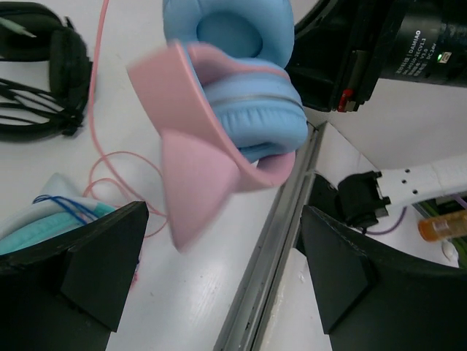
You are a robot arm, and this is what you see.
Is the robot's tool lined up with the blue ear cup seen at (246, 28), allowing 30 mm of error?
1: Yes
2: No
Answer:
2
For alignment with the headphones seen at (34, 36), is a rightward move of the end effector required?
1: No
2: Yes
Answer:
1
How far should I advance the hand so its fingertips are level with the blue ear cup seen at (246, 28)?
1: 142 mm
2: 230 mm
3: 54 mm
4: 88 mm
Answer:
4
